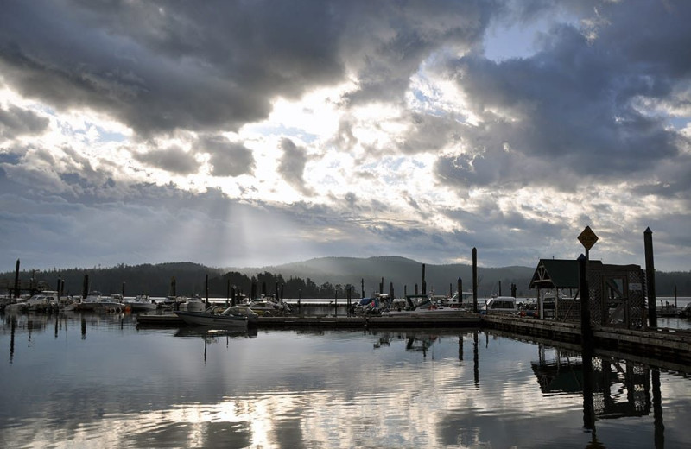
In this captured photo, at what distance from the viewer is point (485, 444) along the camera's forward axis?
40.5 feet

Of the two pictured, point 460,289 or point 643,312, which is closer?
point 643,312

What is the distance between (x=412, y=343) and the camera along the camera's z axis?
37.9 m

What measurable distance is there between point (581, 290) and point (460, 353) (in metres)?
7.78

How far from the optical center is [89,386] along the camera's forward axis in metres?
20.3

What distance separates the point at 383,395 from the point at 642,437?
7.91 meters

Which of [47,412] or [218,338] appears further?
[218,338]

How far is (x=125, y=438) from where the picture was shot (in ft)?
42.8

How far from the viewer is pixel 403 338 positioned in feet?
136

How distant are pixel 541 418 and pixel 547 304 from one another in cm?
5926

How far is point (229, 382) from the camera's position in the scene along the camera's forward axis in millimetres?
21109

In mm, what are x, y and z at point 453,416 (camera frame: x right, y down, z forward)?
(3102, 5543, 15047)

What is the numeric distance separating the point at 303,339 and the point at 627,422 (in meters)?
28.9

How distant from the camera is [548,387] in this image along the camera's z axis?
19.9 meters

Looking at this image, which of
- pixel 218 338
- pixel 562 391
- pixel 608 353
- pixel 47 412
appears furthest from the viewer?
pixel 218 338

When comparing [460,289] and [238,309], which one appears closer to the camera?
[238,309]

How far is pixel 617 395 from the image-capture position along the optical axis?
18.5m

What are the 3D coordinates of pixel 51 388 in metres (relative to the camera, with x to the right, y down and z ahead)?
(-11.28, 6.28, 20.02)

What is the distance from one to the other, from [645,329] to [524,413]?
17.4m

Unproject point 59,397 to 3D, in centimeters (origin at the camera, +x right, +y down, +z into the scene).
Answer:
(-997, 603, 1816)

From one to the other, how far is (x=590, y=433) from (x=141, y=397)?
14.1 m

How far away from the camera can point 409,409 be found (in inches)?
621

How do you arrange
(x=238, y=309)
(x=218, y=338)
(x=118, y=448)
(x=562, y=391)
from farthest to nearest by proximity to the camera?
(x=238, y=309) > (x=218, y=338) > (x=562, y=391) > (x=118, y=448)
